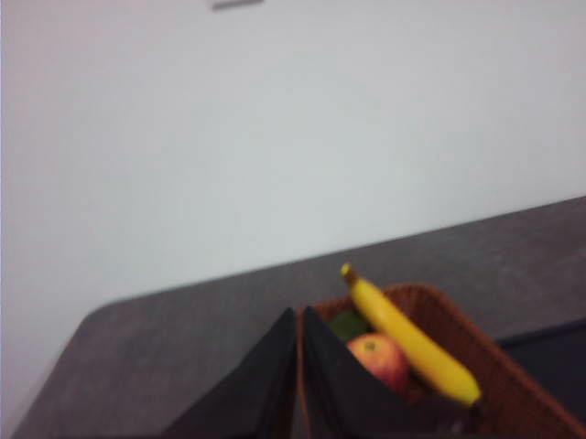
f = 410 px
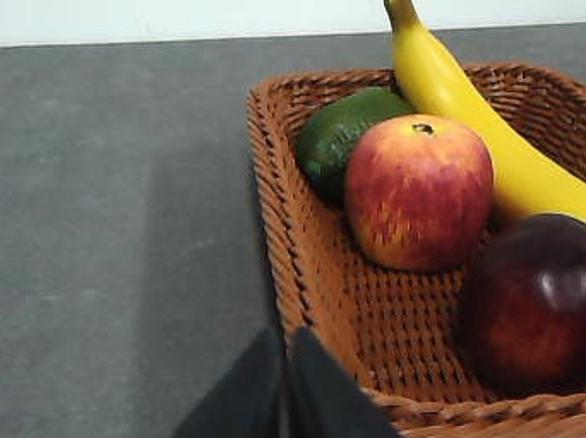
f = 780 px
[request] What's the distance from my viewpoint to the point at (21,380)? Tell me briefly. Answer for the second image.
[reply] The point at (21,380) sits about 13.0 inches away.
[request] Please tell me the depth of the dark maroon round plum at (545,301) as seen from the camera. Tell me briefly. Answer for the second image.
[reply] Around 10.9 inches.
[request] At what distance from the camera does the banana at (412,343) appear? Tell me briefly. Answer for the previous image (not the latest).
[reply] Close to 17.2 inches.
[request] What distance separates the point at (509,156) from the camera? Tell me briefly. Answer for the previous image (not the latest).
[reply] Maybe 32.4 inches.
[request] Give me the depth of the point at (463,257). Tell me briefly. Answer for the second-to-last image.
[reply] 28.2 inches or so.
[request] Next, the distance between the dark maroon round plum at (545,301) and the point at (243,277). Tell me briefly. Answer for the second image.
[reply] approx 6.4 inches
